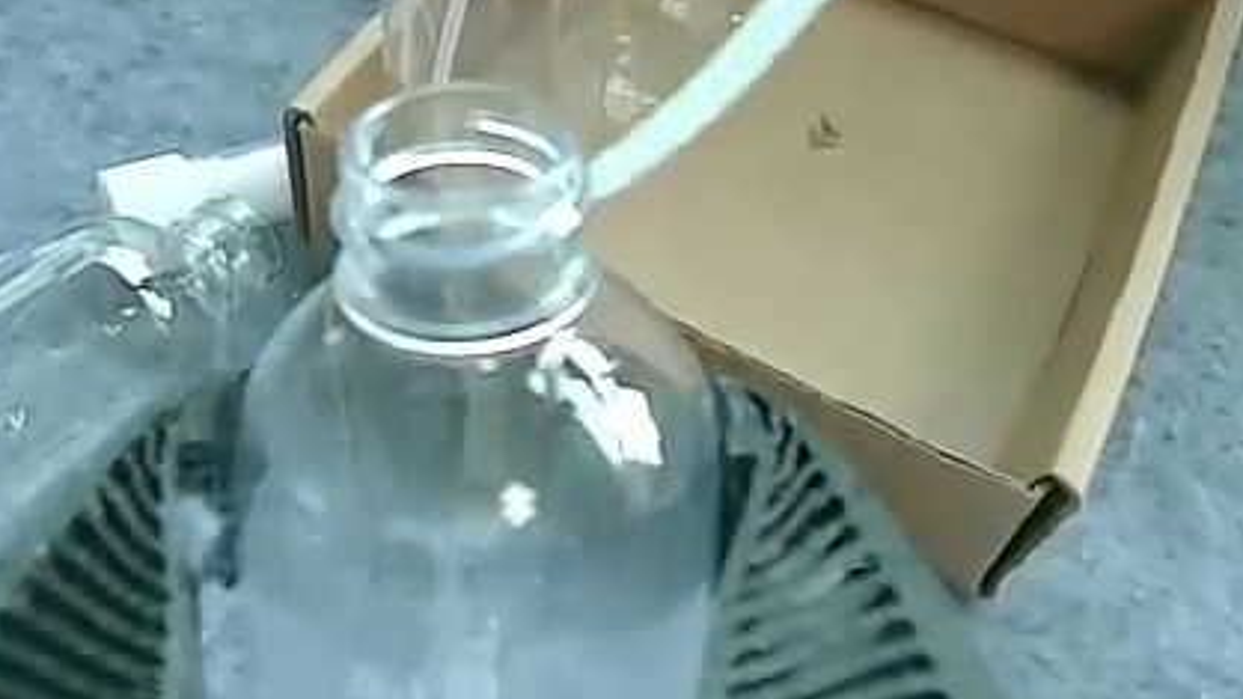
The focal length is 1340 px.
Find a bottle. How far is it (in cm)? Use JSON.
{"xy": [477, 480], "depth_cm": 10.6}
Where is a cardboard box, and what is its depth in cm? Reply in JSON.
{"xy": [920, 236], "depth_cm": 29.1}
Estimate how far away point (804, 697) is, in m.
0.09
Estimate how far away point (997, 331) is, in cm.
27.4
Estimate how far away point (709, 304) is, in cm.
27.5
